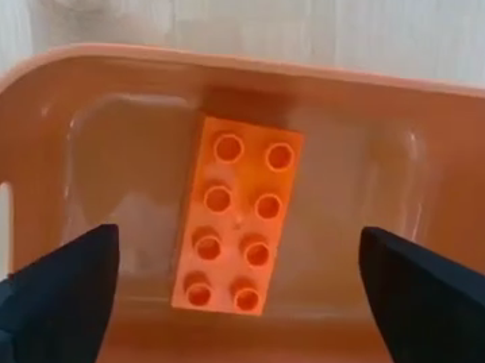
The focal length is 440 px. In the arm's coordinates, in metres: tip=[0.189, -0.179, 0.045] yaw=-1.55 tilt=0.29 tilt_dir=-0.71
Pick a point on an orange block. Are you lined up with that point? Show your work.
Orange block: at (246, 151)
Going straight down, the gripper lands at: (217, 226)
Error right in the image ≈ 0.008 m
Error up in the image ≈ 0.023 m
Image right, in the arm's axes = (cos(yaw), sin(yaw)) = (cos(-1.55), sin(-1.55)) = (0.021, -1.000)
Image up, in the arm's axes = (-sin(yaw), cos(yaw)) = (1.000, 0.021)
Move = error right * image right + error up * image up = 0.008 * (0.021, -1.000) + 0.023 * (1.000, 0.021) = (0.023, -0.008) m
Goal = tip + move = (0.189, -0.179) + (0.023, -0.008) = (0.212, -0.187) m
Length of the move = sqrt(0.023^2 + (-0.008)^2) = 0.024 m
Lined up (within 0.02 m)? 0.024 >= 0.02, so no
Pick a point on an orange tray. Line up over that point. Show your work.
Orange tray: at (435, 158)
Going straight down, the gripper lands at: (217, 226)
Error right in the image ≈ 0.089 m
Error up in the image ≈ 0.017 m
Image right, in the arm's axes = (cos(yaw), sin(yaw)) = (cos(-1.55), sin(-1.55)) = (0.021, -1.000)
Image up, in the arm's axes = (-sin(yaw), cos(yaw)) = (1.000, 0.021)
Move = error right * image right + error up * image up = 0.089 * (0.021, -1.000) + 0.017 * (1.000, 0.021) = (0.019, -0.089) m
Goal = tip + move = (0.189, -0.179) + (0.019, -0.089) = (0.208, -0.268) m
Length of the move = sqrt(0.019^2 + (-0.089)^2) = 0.091 m
Lined up before moving (within 0.02 m)? 0.091 >= 0.02, so no
